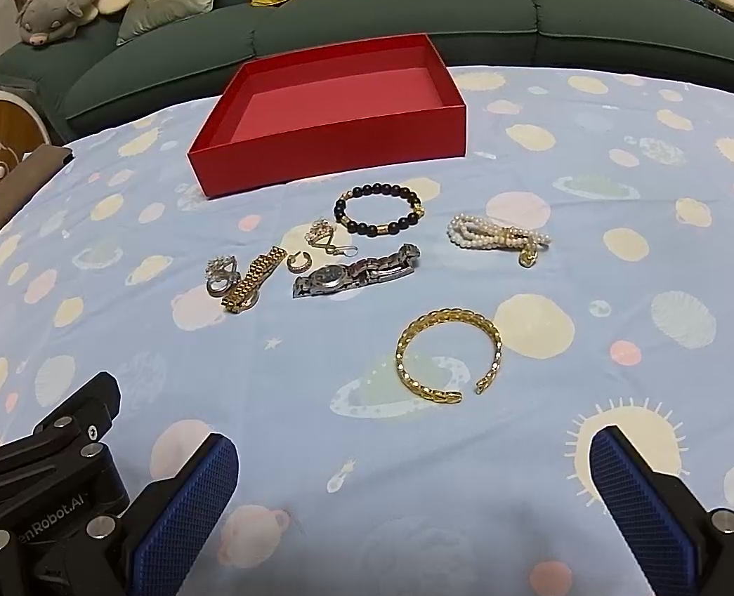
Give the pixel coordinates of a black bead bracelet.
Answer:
[378, 208]

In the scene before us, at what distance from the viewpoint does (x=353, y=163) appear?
356mm

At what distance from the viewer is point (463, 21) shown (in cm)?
84.8

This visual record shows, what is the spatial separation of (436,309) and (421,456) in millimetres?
90

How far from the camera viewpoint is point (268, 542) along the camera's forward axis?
181 mm

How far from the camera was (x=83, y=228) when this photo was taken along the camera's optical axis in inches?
15.67

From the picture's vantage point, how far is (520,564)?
15.6 cm

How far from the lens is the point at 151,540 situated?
0.067 m

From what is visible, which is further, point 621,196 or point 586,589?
point 621,196

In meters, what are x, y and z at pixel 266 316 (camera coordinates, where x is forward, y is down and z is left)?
(0.273, 0.012, 0.065)

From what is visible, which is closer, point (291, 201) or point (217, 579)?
point (217, 579)

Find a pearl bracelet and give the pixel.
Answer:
(496, 237)

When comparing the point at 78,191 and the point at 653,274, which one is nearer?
the point at 653,274

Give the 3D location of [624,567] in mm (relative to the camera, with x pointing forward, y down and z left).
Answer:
(141, 123, -113)

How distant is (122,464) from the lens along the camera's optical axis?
219mm

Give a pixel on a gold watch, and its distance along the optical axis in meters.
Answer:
(251, 279), 0.290 meters

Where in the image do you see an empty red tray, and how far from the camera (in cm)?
(333,146), 34.2 cm

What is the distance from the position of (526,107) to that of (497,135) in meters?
0.073

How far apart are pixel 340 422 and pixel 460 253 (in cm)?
13.8

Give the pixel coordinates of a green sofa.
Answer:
(480, 18)

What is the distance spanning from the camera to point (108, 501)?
0.095 m

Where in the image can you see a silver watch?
(354, 271)

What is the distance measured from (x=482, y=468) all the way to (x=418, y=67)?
492 mm
